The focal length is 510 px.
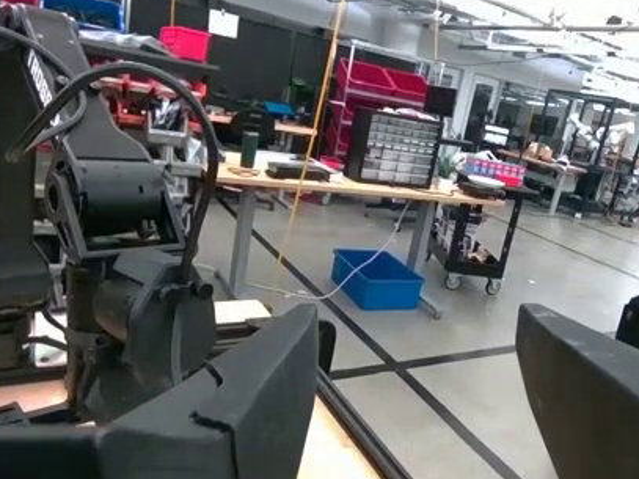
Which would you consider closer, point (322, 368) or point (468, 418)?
point (322, 368)

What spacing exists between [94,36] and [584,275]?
4.108 metres

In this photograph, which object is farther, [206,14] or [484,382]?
[206,14]

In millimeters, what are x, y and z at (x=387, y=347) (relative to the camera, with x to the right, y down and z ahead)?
(356, 563, 2614)

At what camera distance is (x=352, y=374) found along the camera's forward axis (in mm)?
2329

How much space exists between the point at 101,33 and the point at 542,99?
4856mm

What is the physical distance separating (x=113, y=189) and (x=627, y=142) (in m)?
6.215

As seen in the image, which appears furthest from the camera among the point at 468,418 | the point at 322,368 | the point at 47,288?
the point at 468,418

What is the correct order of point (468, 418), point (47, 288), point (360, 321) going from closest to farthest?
point (47, 288)
point (468, 418)
point (360, 321)

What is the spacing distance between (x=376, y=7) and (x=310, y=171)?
3707mm

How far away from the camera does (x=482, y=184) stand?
2.936m

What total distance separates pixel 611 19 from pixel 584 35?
294mm

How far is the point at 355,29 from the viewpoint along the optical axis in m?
5.530

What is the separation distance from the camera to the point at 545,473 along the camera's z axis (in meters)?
1.844

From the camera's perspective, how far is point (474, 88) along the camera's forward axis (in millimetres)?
5567

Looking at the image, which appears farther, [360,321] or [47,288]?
[360,321]

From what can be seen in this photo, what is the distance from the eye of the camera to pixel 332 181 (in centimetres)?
265.6

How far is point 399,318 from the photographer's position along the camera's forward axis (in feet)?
9.802

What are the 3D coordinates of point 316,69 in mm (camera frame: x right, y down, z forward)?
(-23, -1798, 5368)

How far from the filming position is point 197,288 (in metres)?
0.340

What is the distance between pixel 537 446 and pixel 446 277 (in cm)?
170.5

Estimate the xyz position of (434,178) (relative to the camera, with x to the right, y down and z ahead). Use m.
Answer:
(0.725, -0.386, 3.129)

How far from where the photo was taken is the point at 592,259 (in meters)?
4.807
